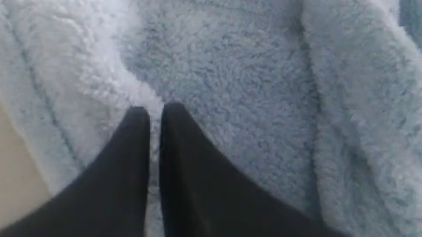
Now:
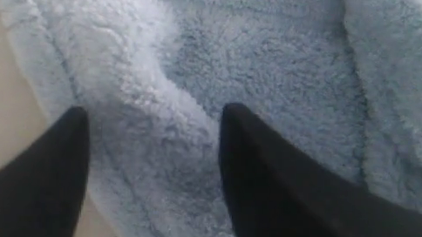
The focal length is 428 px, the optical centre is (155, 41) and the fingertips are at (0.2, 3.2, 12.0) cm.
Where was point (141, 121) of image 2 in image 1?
[99, 112]
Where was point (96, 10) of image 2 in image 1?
[58, 0]
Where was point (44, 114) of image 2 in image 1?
[2, 104]
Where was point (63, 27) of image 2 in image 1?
[23, 16]
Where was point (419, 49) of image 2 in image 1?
[368, 45]
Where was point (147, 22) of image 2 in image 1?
[110, 13]
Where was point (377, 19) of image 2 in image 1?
[330, 16]
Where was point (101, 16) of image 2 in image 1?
[63, 7]
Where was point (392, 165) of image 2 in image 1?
[340, 156]
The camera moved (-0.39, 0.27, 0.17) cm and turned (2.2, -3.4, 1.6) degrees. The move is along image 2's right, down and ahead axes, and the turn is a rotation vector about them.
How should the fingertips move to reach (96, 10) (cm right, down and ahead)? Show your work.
In image 1: (58, 0)
Lens distortion: small
With the camera's turn undone = (58, 0) rotated by (-2.2, 3.4, -1.6) degrees = (84, 19)
Disparity in x = 84 − 96 = -12 px
Pixels from centre = 84 − 155 = -71 px
Depth = (focal length × move right − pixels from centre × move ahead) / disparity = (428 × (-0.39) − (-71) × 0.17) / (-12) = (-166.92 − (-12.07)) / (-12) = -154.85 / (-12) = 12.9 cm
Right of the camera = (x − centre x) × depth / focal length = (96 − 155) × 12.9 / 428 = -1.8 cm
Down from the camera = (y − centre y) × depth / focal length = (10 − 41) × 12.9 / 428 = -0.9 cm
Offset = (right, down, depth) − fingertips = (-1.8, -0.9, 12.9) − (0.2, 3.2, 12.0) = (-2.0, -4.1, 0.9) cm
Between the fingers? no
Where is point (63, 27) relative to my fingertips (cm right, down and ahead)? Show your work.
In image 1: (23, 16)
Lens distortion: small, but the point shifts too little to triangulate reliably
Depth by eye ≈ 12.7 cm
Right of the camera = (x − centre x) × depth / focal length = (63 − 155) × 12.7 / 428 = -2.7 cm
Down from the camera = (y − centre y) × depth / focal length = (27 − 41) × 12.7 / 428 = -0.4 cm
Offset = (right, down, depth) − fingertips = (-2.7, -0.4, 12.7) − (0.2, 3.2, 12.0) = (-2.9, -3.6, 0.7) cm
Between the fingers? no
